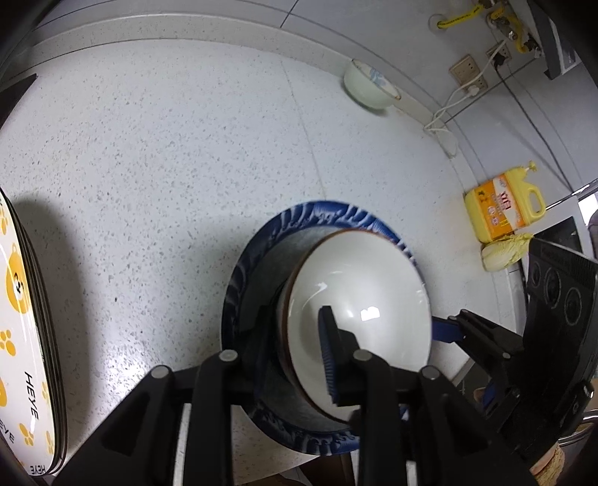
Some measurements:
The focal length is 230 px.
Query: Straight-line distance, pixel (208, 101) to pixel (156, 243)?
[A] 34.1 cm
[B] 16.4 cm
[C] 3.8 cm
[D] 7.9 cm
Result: [B]
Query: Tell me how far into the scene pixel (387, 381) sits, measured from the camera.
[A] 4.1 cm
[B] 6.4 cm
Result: [B]
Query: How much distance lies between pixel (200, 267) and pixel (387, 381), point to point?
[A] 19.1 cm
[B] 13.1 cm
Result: [B]
